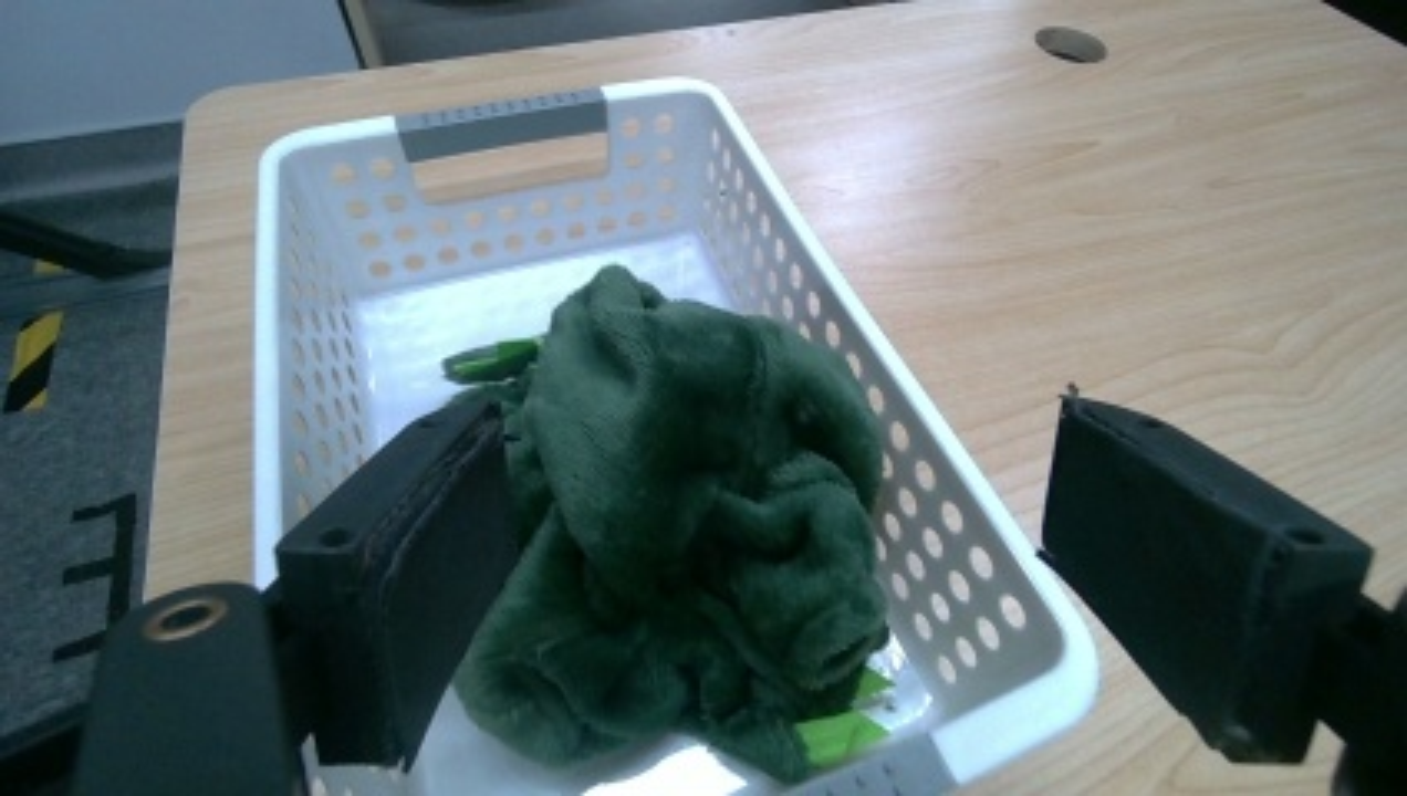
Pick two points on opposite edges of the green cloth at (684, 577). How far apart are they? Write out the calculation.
True span ≈ 11.5 cm
Endpoints: (656, 735), (731, 317)
Span in the image = √((731 - 656)² + (735 - 317)²) = 425 px
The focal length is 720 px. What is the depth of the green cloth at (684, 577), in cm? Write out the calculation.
Distance from the camera = focal length × true span / span in the image = 720 × 11.5 / 425 = 19.5 cm
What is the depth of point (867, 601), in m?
0.184
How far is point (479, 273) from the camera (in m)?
0.319
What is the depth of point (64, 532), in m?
0.873
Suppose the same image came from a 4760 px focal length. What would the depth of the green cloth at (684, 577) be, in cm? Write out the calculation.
Distance from the camera = focal length × true span / span in the image = 4760 × 11.5 / 425 = 128.8 cm
